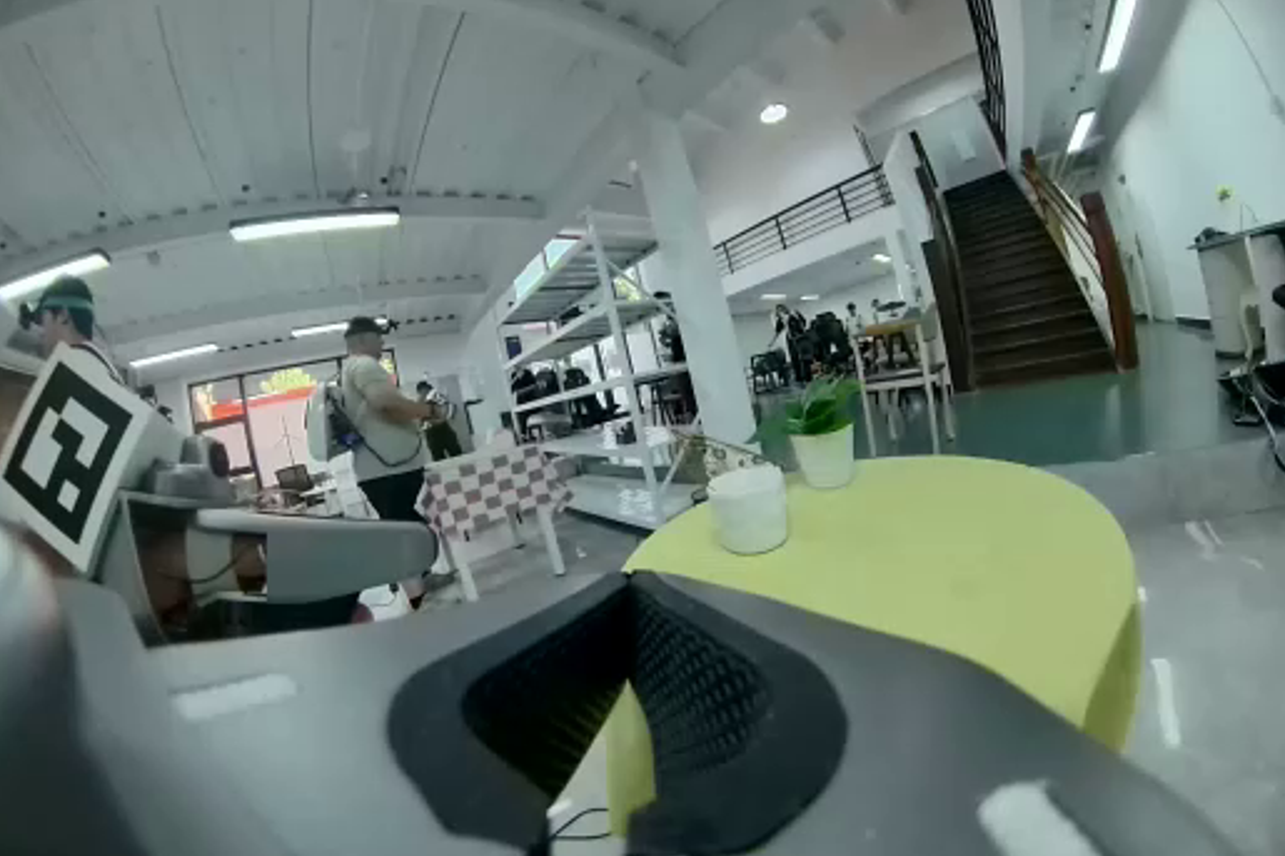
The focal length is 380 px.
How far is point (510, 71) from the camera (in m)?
1.709
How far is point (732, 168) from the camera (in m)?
6.596
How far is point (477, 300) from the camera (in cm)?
497.4
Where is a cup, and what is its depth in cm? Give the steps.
Pixel: (744, 507)
Opposite edges: (712, 515), (786, 503)
Size in the image = sqrt((786 - 712)^2 + (515 - 503)^2) = 75 px
Real size ≈ 9.2 cm
Depth = focal length * real size / size in the image = 380 * 9.2 / 75 = 46.6 cm
